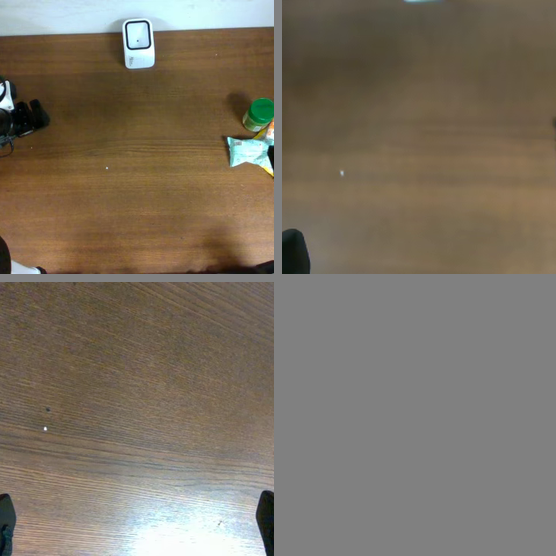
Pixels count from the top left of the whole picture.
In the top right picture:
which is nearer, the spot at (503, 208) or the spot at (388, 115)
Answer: The spot at (503, 208)
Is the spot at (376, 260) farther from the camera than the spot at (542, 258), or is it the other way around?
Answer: The spot at (376, 260)
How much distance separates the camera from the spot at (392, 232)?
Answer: 0.570 meters
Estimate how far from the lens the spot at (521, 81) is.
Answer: 0.573 meters
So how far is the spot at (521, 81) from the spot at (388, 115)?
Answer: 0.223 meters
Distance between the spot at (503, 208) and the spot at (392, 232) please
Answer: 0.164 meters
